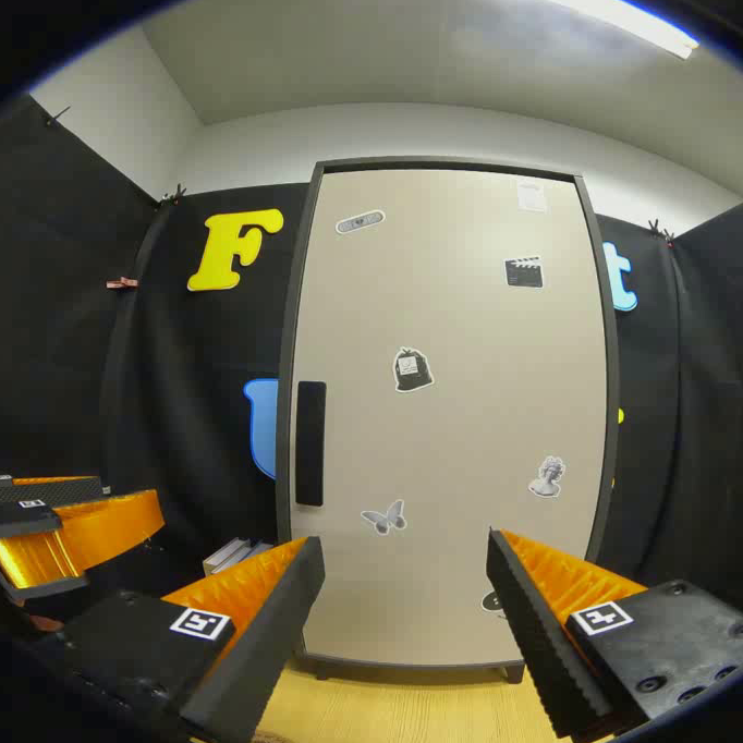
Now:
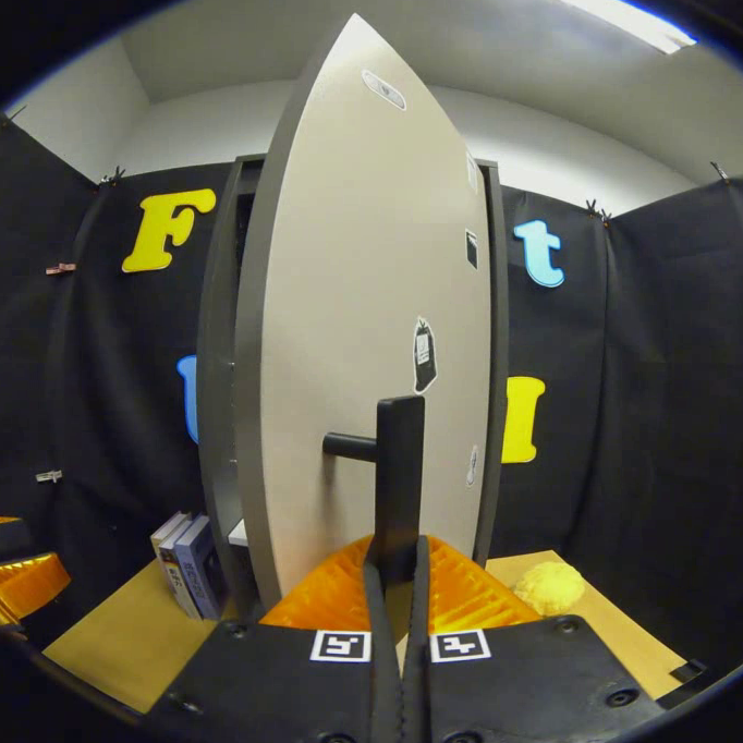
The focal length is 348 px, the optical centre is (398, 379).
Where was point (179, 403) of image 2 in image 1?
[244, 428]
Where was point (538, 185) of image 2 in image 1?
[601, 207]
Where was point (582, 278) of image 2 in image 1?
[653, 301]
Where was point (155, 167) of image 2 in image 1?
[216, 186]
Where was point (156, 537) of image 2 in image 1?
[208, 563]
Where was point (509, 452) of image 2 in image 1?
hidden
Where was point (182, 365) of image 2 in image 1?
[249, 388]
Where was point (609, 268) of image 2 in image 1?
[678, 289]
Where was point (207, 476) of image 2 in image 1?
[281, 506]
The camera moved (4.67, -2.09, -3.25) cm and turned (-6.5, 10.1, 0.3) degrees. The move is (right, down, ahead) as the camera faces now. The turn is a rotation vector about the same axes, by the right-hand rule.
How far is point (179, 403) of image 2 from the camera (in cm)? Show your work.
Match in image 1: (244, 428)
Lens distortion: too large to triangulate
Estimated depth: about 81.6 cm
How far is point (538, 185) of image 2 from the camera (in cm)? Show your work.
Match in image 1: (601, 207)
Lens distortion: too large to triangulate
Estimated depth: about 109.7 cm
